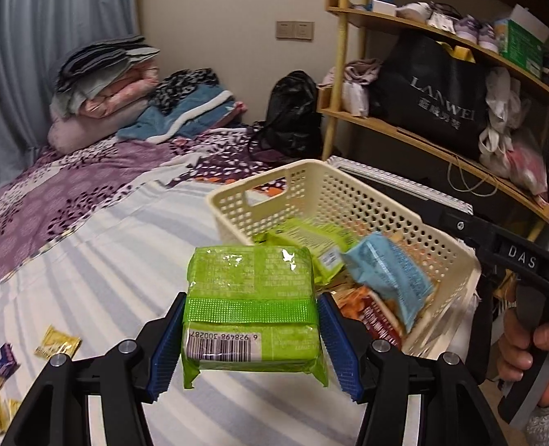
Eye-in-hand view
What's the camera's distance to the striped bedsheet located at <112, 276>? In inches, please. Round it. 13 inches
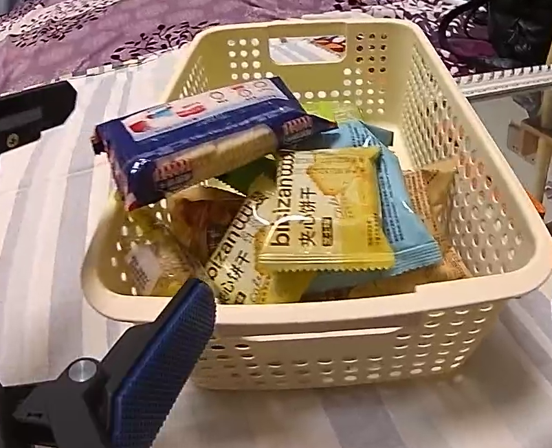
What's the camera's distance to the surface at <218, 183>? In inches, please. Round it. 9 inches
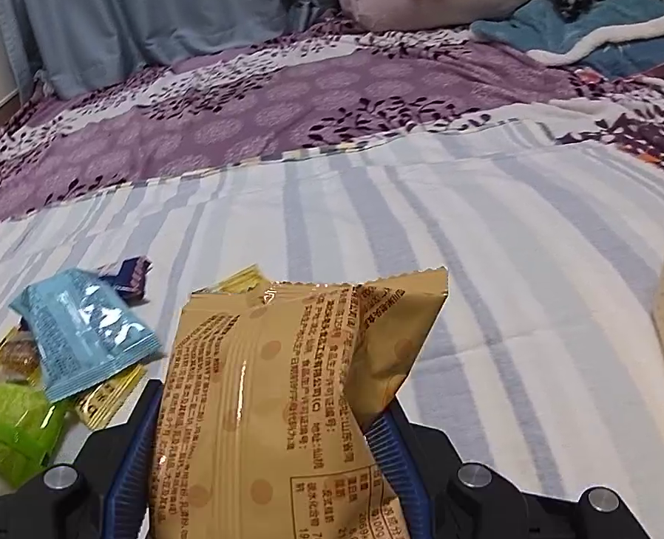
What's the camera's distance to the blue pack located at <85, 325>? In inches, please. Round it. 10 inches
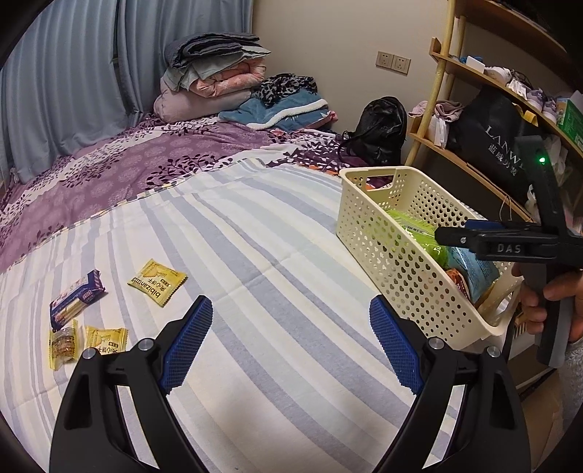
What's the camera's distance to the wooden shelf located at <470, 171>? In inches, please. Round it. 20 inches
